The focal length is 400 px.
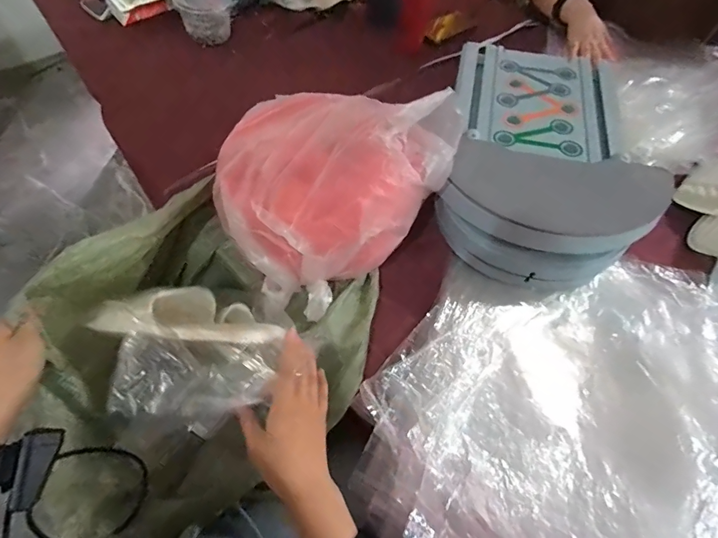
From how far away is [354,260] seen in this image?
508 millimetres

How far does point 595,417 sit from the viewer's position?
464 millimetres

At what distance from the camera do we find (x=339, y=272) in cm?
52.3

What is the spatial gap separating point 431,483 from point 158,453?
1.260ft

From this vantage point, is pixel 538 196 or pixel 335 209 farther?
pixel 538 196

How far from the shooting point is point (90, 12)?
84.5 cm

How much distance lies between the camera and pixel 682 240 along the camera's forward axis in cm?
64.7

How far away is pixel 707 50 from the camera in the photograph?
834mm

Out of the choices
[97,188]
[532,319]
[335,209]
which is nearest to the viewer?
[335,209]

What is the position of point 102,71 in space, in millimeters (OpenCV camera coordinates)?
(-516, -399, 805)

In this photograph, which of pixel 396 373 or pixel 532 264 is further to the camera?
pixel 532 264

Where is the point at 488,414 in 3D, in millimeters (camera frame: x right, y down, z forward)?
(147, 165, 454)

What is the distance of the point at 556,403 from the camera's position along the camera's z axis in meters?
0.471

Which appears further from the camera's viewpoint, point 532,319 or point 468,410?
point 532,319

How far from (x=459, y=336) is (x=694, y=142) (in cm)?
56.3

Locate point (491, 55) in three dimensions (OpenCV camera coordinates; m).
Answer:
(0.257, -0.416, 0.778)

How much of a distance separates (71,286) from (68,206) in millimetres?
1081

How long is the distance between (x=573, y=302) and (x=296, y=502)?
0.429m

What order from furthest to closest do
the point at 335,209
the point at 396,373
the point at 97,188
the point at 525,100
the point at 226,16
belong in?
the point at 97,188, the point at 226,16, the point at 525,100, the point at 396,373, the point at 335,209

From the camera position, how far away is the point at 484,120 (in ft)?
2.242

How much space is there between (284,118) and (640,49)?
847mm

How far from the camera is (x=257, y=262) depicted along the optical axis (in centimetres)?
48.4

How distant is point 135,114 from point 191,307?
20.33 inches
